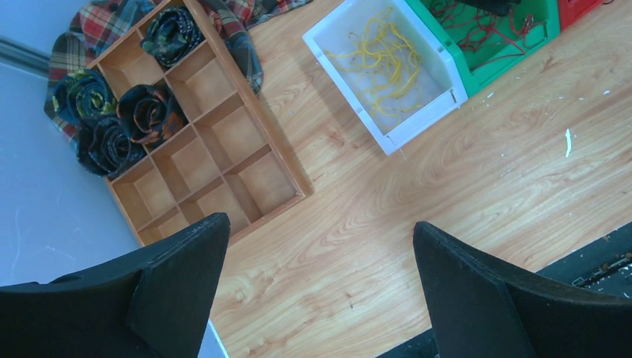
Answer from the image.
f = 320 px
[INFO] depth reading for the white bin located at [417, 127]: 16 inches.
[INFO] the point at [323, 28] camera distance: 16 inches.
[INFO] the point at [285, 88] camera distance: 19 inches.
[INFO] the point at [486, 93] distance from viewpoint: 16 inches.
